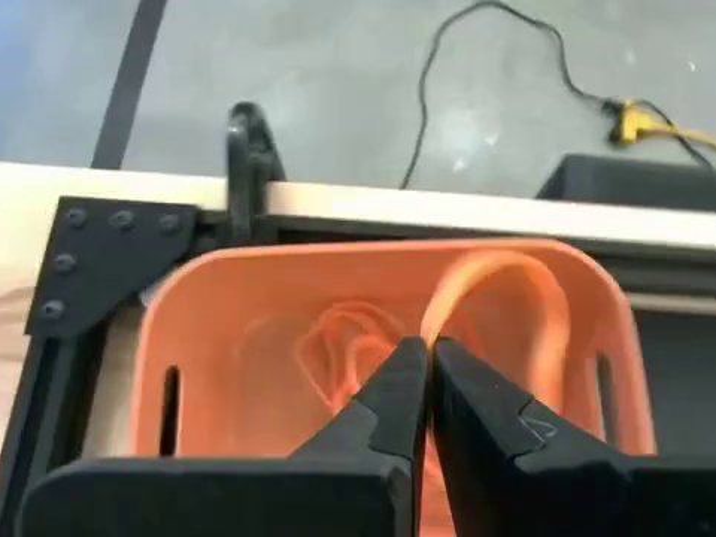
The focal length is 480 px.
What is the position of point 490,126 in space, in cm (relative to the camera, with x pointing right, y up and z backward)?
(31.9, 34.3, -115.1)

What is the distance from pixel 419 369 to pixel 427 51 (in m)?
1.28

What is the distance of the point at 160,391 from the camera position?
0.16 meters

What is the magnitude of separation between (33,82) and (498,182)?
1.20 m

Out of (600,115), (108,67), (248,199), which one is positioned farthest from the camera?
(108,67)

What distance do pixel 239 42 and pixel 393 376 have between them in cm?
135.5

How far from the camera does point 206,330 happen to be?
0.18 m

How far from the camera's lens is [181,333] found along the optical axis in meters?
0.17

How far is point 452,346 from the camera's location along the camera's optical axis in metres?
0.10

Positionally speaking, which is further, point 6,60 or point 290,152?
point 6,60

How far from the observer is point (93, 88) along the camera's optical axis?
1.25m

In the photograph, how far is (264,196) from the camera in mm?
208

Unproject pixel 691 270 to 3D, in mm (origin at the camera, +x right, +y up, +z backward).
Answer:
(143, -1, -198)

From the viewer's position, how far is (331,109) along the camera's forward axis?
3.898ft

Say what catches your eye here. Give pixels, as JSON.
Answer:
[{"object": "orange band", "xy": [501, 305]}]

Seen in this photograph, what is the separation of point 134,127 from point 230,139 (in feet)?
3.84

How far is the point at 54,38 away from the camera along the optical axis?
4.271 feet

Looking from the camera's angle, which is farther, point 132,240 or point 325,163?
point 325,163
